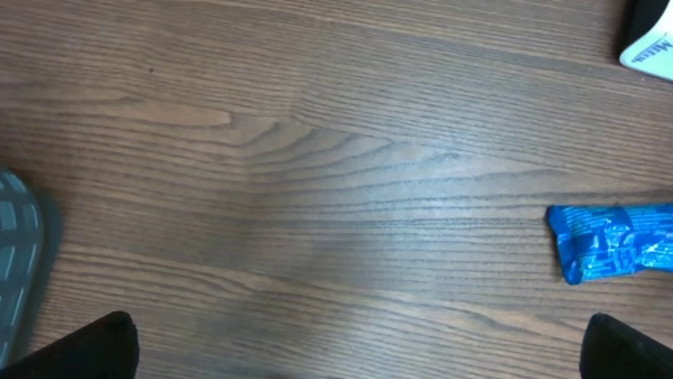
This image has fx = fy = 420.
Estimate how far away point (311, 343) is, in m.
0.335
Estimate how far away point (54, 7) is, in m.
0.340
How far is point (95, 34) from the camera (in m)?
0.340
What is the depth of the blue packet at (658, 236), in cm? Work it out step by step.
Actual span ~ 5.3 cm
Endpoints: (658, 205), (659, 270)
Span in pixels = sqrt((659 - 658)**2 + (270 - 205)**2) = 65 px
Depth = focal length * actual span / span in pixels = 420 * 5.3 / 65 = 34.2 cm
